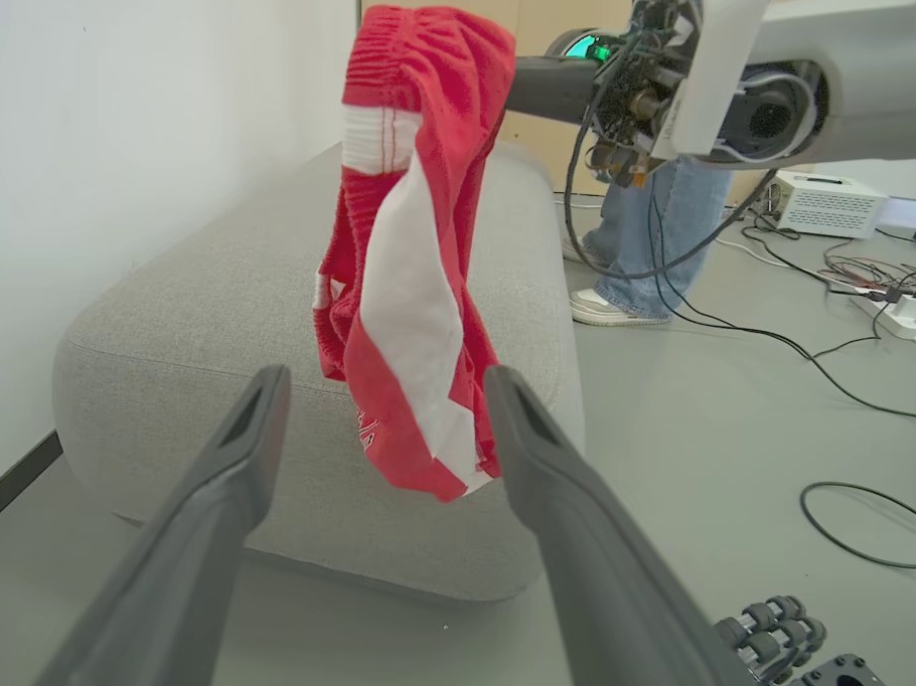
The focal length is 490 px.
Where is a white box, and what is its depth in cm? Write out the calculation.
Location: (824, 203)
Opposite edges: (824, 235), (832, 176)
Size in pixels = √((832 - 824)² + (235 - 176)²) = 60 px
Real size ≈ 21.8 cm
Depth = focal length × real size / size in pixels = 490 × 21.8 / 60 = 178.0 cm
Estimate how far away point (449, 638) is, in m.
0.573
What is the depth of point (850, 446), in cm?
83.8
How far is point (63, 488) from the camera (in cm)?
74.7
